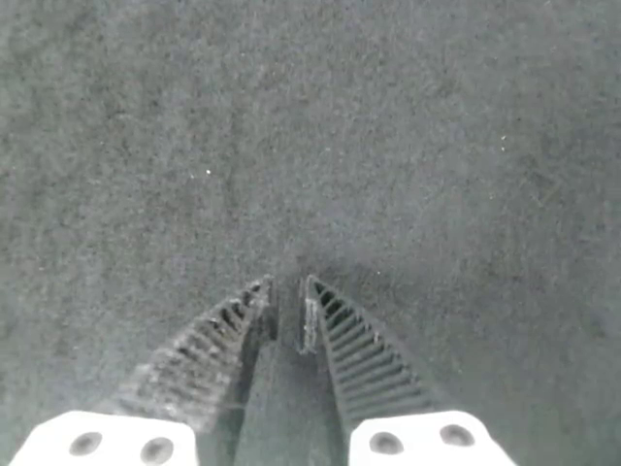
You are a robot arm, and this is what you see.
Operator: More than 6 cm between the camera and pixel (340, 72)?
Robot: Yes.
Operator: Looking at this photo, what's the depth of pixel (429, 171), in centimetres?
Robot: 13.8 cm.
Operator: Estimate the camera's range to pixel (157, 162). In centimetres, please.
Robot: 13.6 cm.
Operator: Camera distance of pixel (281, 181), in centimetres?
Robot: 13.6 cm.
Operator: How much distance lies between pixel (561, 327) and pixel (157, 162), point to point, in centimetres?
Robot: 13.3 cm.
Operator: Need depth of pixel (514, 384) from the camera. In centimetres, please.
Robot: 13.3 cm.
